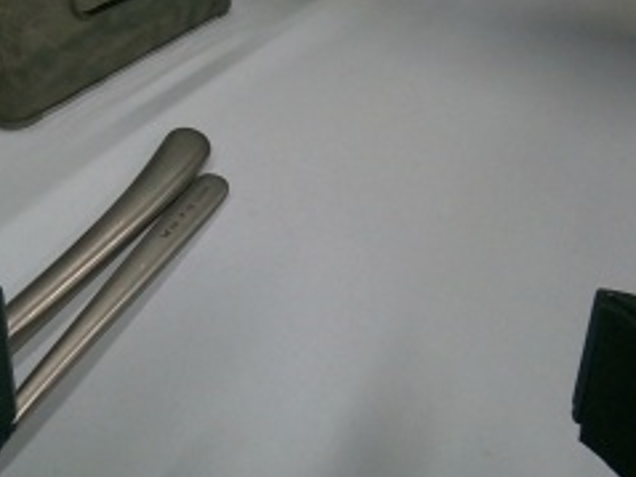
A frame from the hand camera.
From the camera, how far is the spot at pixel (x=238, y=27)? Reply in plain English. Along the camera's viewing axis, the spot at pixel (x=238, y=27) is 29.5 cm out.
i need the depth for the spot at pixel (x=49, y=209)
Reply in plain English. Along the camera's viewing axis, the spot at pixel (x=49, y=209) is 18.0 cm out.
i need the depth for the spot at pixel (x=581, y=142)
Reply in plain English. Measured from the camera, the spot at pixel (x=581, y=142) is 28.0 cm away.
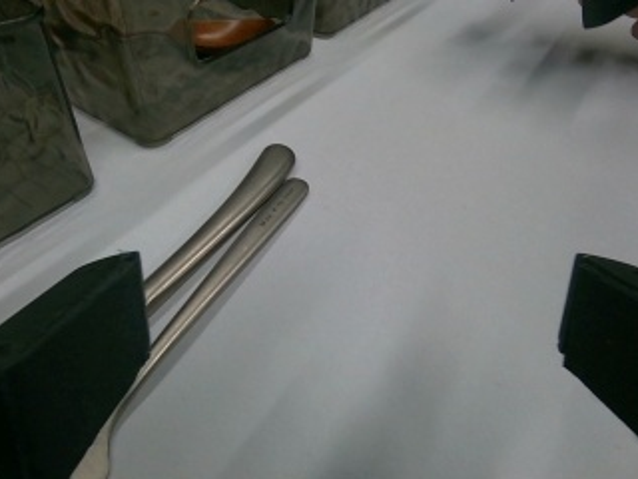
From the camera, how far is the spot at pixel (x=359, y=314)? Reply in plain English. Along the camera's viewing axis, the spot at pixel (x=359, y=314) is 16.6 cm out.
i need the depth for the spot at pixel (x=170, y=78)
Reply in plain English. Along the camera's viewing axis, the spot at pixel (x=170, y=78) is 20.6 cm out.
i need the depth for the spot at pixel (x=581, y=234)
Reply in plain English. Measured from the camera, the spot at pixel (x=581, y=234) is 20.9 cm away.
